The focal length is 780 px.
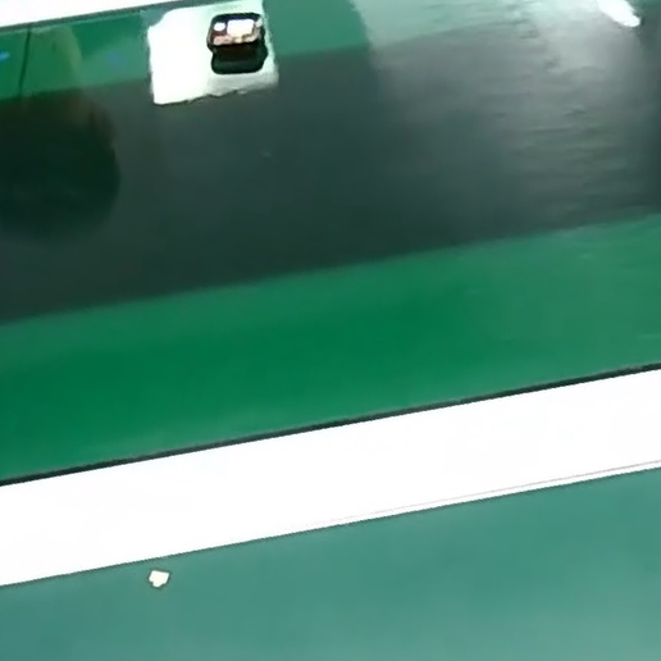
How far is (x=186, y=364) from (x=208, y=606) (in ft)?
0.366

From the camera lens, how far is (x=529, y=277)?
0.380 meters

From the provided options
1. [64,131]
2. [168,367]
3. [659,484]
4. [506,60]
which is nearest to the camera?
[659,484]

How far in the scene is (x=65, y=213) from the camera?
0.986 metres

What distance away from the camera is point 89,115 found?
973 millimetres

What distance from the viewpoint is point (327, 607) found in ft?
0.912

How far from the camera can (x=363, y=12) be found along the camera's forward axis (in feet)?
1.815

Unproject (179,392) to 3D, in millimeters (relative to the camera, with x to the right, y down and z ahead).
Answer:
(-66, 27, 346)

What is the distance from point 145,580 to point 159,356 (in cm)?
10.5

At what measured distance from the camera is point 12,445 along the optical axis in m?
0.341

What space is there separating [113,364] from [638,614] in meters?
0.236

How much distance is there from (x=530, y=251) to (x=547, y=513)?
0.468 ft

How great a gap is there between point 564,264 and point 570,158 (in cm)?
8.7

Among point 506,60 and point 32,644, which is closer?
point 32,644

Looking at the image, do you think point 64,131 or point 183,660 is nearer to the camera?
point 183,660

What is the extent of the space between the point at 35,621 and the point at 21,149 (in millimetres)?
757

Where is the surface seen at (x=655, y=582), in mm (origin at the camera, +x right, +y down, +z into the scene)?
(115, 89, 282)

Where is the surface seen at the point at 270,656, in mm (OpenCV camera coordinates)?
(-20, 111, 270)

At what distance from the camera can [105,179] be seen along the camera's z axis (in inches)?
39.88

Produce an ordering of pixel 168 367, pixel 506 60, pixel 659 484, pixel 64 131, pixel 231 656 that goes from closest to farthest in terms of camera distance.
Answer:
1. pixel 231 656
2. pixel 659 484
3. pixel 168 367
4. pixel 506 60
5. pixel 64 131

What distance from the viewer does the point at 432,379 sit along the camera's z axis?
34.9 cm

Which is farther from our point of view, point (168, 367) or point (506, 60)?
point (506, 60)

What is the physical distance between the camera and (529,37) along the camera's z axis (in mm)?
502
